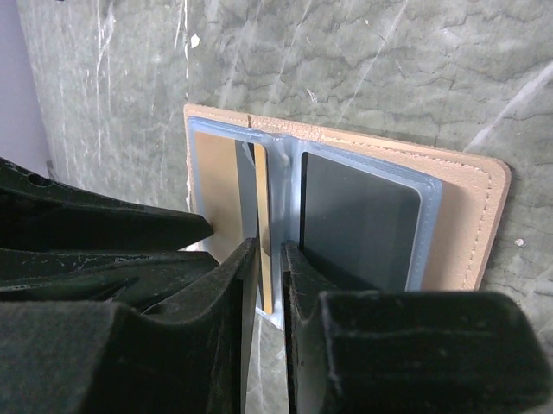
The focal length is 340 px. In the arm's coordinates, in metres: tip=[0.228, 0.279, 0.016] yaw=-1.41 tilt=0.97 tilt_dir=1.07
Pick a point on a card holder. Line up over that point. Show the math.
Card holder: pixel (254, 164)
Where the gripper would land: (275, 242)
Offset right in the image: about -0.008 m
Offset up in the image: about 0.035 m
Image right, in the arm's axes = (cos(yaw), sin(yaw)) = (cos(-1.41), sin(-1.41)) = (0.160, -0.987)
Image up, in the arm's axes = (-sin(yaw), cos(yaw)) = (0.987, 0.160)
Move = offset right * image right + offset up * image up = -0.008 * (0.160, -0.987) + 0.035 * (0.987, 0.160) = (0.033, 0.013) m
Goal = tip + move = (0.228, 0.279) + (0.033, 0.013) = (0.261, 0.292) m
Distance to move = sqrt(0.033^2 + 0.013^2) = 0.035 m
Lined up before the move (within 0.02 m)? 0.035 >= 0.02, so no
